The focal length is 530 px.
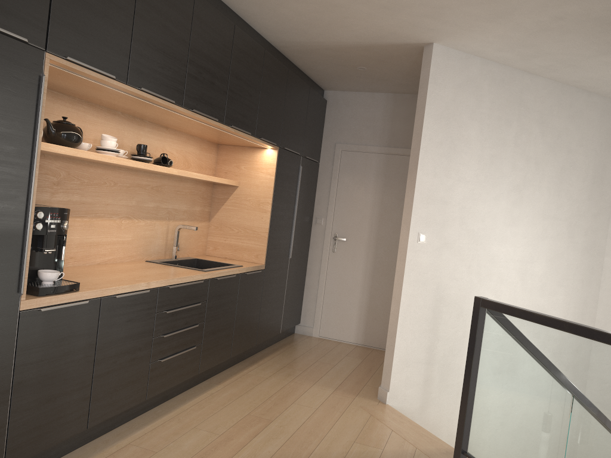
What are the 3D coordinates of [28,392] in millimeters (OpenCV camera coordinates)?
(-1221, 722, 2331)

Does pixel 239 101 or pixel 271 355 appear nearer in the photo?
pixel 239 101

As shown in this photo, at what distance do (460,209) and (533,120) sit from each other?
104 centimetres

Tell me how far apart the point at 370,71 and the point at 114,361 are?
10.9ft

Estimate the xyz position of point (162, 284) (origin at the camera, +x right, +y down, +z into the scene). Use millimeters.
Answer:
(-869, 339, 3219)

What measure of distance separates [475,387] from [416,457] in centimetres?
56

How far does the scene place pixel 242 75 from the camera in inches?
152

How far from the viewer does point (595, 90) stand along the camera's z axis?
181 inches

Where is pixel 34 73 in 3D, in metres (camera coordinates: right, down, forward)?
(-1.10, -0.63, 2.15)

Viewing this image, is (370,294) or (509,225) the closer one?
(509,225)

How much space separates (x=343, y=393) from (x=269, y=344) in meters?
1.29

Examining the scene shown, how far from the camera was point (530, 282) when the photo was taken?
4.52 m

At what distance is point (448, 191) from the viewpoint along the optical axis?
404 centimetres

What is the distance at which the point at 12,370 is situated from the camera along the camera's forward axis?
2236mm

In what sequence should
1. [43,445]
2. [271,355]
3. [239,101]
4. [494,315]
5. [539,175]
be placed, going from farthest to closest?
[271,355] > [539,175] > [239,101] > [494,315] > [43,445]

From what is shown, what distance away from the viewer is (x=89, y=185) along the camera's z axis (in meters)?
3.35

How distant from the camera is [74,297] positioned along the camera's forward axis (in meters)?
2.53

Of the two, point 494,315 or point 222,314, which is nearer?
point 494,315

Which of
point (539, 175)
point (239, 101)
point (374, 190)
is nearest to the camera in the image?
point (239, 101)

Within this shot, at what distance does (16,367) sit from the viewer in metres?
2.25

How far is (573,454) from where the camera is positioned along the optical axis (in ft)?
7.92

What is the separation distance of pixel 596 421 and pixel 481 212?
2125 mm

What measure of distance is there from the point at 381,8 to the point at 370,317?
3.27 metres
